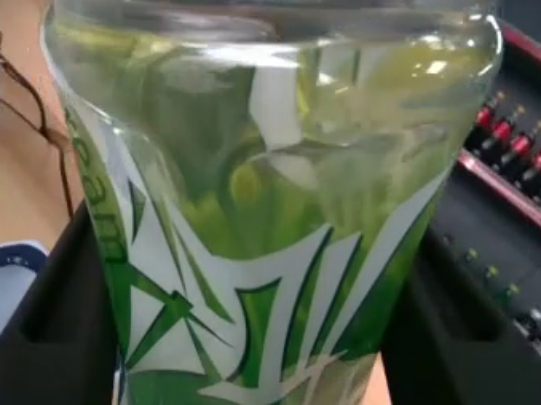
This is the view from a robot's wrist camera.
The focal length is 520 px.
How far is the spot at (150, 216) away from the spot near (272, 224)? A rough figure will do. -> Around 2 cm.
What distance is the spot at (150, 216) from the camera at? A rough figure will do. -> Around 8 cm.
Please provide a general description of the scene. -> A clear container with green and white graphics fills the centre of the view, between dark blurred shapes at the lower left and right. Behind it is a light brown surface with a thin dark cord at the upper left and part of a white object with a dark blue edge at the left. On the right is dark equipment with a row of red and black connectors.
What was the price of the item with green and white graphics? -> The photo cannot show that.
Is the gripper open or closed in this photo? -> Open, around a green container.
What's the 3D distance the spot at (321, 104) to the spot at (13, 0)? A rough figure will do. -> Around 72 cm.
